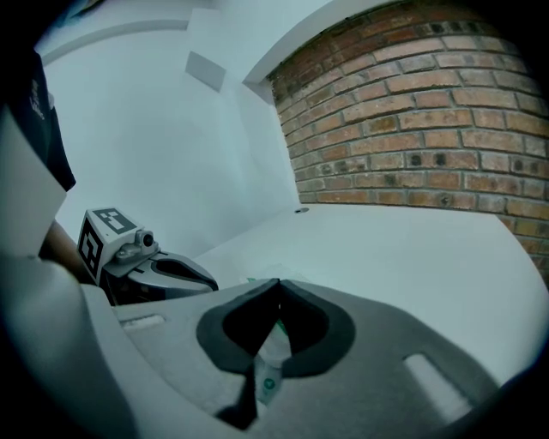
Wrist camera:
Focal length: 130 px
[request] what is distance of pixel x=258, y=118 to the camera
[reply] 20.1in
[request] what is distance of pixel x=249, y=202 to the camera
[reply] 21.1in
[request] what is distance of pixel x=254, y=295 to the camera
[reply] 3.0in
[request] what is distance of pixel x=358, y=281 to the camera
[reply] 7.0in
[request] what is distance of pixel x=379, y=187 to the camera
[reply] 14.8in
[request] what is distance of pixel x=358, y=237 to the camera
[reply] 11.2in
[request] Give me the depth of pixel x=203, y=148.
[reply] 16.5in
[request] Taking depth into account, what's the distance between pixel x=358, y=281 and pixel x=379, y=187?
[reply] 14.3in
